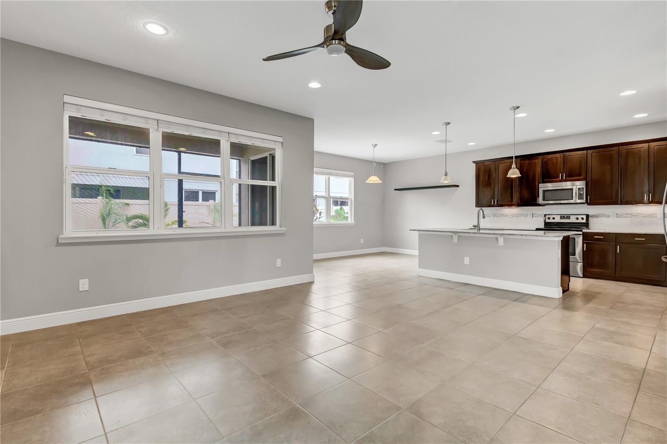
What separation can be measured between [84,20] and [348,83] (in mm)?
2605

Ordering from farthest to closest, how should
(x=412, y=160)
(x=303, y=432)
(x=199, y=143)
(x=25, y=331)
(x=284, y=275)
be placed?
(x=412, y=160) > (x=284, y=275) > (x=199, y=143) > (x=25, y=331) > (x=303, y=432)

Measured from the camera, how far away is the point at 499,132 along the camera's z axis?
6.18 meters

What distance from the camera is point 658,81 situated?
149 inches

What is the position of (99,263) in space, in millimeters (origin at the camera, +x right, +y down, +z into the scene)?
(-2547, 446, 3459)

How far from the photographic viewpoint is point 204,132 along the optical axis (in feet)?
13.9

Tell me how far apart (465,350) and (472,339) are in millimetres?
286

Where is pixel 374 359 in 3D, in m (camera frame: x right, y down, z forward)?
(0.33, 1.10, 2.54)

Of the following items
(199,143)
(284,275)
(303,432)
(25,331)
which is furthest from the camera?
(284,275)

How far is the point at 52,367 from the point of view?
2389mm

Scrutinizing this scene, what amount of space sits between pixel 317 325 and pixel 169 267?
6.68 ft

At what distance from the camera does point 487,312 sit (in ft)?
12.4

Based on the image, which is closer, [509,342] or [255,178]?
[509,342]

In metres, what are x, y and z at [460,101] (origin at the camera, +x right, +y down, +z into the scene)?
(1.81, -1.72, 4.53)

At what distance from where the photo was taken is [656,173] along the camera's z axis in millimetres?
5234

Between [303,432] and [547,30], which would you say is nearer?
[303,432]

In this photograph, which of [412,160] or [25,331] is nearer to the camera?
[25,331]

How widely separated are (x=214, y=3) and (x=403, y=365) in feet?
10.3

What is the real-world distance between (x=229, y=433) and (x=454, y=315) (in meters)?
2.74

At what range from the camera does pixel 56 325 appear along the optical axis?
3.23 metres

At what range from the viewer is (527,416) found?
6.02ft

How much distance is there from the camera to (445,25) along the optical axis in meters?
2.71

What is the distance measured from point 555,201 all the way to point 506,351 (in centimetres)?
485
